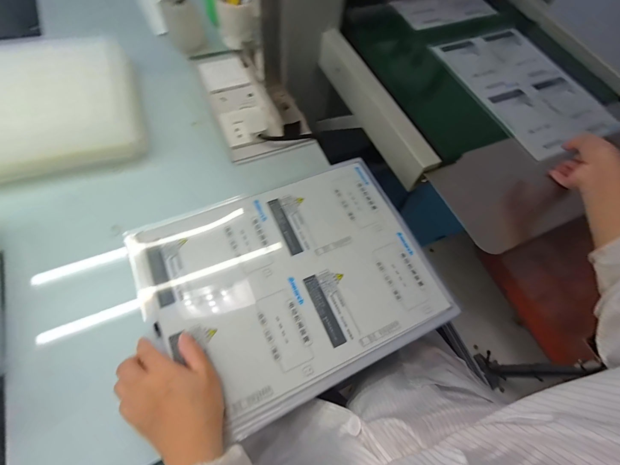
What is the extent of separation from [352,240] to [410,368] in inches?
8.18

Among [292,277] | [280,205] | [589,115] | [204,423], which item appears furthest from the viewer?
[589,115]

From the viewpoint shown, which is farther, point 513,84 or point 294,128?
point 513,84

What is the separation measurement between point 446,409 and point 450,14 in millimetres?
916

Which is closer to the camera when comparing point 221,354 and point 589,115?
point 221,354

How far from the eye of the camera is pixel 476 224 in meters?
0.679

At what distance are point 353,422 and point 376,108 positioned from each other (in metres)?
0.524

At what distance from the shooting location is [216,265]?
15.72 inches

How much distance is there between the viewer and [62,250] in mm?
527

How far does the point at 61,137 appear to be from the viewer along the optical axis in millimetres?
428

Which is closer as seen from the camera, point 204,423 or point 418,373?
point 204,423

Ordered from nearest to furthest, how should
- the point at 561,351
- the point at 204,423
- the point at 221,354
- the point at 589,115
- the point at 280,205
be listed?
the point at 204,423
the point at 221,354
the point at 280,205
the point at 561,351
the point at 589,115

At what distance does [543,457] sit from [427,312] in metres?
0.204

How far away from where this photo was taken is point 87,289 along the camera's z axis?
541mm

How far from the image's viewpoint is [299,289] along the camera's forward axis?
0.396 metres

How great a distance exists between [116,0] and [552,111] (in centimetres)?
102.2

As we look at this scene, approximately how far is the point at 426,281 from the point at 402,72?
1.120m

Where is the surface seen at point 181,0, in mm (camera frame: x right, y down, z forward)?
(-254, -459, 575)

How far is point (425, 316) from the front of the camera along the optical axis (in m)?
0.396

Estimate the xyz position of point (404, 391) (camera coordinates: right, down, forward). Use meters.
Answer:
(0.119, 0.200, 0.367)

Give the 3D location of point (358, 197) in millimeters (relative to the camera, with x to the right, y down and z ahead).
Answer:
(79, -56, 470)

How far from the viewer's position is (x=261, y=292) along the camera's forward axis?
38.9cm

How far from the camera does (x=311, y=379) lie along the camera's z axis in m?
0.352
